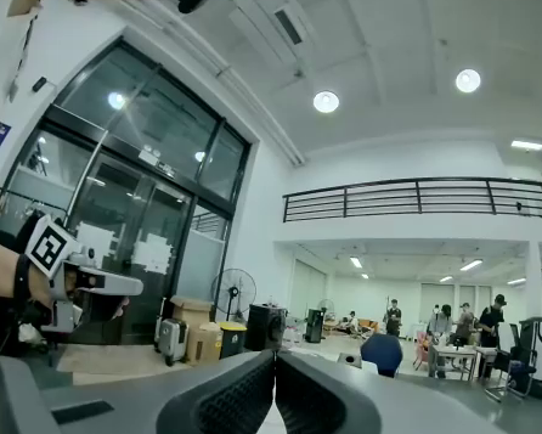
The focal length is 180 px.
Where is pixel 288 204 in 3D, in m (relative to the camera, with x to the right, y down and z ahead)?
(0.437, -0.308, 4.619)

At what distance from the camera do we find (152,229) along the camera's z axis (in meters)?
2.411

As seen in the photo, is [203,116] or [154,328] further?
[203,116]

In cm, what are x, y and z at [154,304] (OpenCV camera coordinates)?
(-171.9, 119.1, 220.5)

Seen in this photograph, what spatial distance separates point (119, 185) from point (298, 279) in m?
4.540

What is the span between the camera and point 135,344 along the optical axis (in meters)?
1.794

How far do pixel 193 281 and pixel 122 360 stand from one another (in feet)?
5.441

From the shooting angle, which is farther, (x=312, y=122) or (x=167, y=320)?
(x=312, y=122)

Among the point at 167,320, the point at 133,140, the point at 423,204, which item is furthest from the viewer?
the point at 423,204

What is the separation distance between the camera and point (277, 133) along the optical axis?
14.355 ft

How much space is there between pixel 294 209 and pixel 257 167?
4.350ft

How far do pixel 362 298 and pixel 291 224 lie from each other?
408.1 cm

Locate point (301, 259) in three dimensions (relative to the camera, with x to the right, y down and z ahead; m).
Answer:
(0.897, 1.211, 5.114)

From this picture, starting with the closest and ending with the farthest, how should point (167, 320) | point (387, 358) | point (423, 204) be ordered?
point (387, 358)
point (167, 320)
point (423, 204)

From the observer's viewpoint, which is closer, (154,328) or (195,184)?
(154,328)

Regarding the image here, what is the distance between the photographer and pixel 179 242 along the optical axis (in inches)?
107.36

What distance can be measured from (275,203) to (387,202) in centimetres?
245.2

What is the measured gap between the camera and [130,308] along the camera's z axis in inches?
75.65

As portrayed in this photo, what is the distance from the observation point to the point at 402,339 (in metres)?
4.418

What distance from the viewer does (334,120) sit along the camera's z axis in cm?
419.2

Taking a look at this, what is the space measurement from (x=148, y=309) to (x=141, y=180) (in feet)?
6.004

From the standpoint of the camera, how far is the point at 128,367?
1.218m

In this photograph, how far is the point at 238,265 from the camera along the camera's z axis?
3299 millimetres
